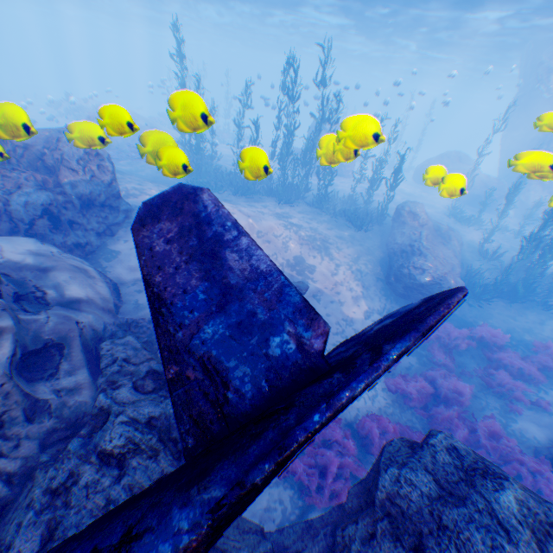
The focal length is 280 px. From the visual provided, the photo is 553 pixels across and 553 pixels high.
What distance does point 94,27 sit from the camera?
62.2m

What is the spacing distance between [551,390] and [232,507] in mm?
12908

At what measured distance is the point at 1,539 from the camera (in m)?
2.93

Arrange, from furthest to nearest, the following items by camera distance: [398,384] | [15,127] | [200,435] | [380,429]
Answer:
1. [398,384]
2. [380,429]
3. [15,127]
4. [200,435]

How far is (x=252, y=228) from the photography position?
12.2 metres

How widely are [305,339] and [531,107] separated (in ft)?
115

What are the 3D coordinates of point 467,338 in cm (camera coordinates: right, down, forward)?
(778, 252, 1129)

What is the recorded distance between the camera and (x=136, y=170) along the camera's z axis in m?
18.3

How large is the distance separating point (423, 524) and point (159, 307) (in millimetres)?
3754

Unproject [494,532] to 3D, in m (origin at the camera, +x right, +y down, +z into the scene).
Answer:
(2.21, 2.60, 2.80)

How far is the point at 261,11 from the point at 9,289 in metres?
36.2

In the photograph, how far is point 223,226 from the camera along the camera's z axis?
2.88 meters

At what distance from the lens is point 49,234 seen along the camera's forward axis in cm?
790

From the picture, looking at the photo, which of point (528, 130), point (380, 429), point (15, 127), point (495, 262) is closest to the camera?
point (15, 127)

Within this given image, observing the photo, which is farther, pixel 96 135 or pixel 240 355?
pixel 96 135

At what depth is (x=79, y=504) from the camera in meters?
2.94

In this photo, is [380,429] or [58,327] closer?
[58,327]

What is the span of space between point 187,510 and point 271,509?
5851 mm

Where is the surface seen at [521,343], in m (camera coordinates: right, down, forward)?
(10.22, 2.79, 11.53)

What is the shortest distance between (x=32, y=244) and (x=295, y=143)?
143 feet

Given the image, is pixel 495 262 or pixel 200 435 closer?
pixel 200 435

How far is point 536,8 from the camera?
57.2ft

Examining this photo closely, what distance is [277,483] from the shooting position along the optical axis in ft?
21.7
